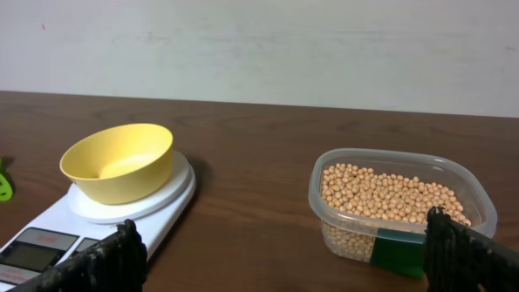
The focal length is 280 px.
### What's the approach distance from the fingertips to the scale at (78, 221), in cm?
about 17.2 cm

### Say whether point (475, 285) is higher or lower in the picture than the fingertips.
lower

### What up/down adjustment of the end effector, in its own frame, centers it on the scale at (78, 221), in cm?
13.2 cm down

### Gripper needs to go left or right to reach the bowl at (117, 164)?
left

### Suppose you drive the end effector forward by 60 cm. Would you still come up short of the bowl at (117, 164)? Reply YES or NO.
NO

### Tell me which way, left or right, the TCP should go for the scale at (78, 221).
left

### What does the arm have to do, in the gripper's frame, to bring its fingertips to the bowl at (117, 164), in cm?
20.8 cm left, 10.2 cm down, 24.9 cm forward

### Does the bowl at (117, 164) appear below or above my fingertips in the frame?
above

